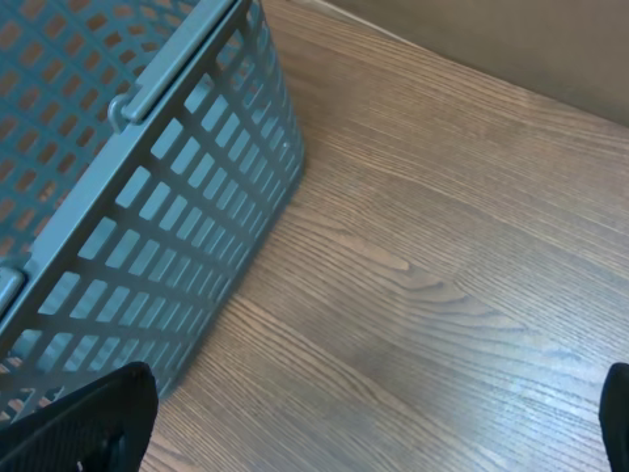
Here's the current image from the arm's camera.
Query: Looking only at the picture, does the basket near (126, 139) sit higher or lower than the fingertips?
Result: Higher.
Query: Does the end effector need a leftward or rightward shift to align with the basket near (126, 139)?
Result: Left.
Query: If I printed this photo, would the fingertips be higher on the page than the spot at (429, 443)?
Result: Yes.
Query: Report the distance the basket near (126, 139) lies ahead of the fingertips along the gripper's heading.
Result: 153 mm.
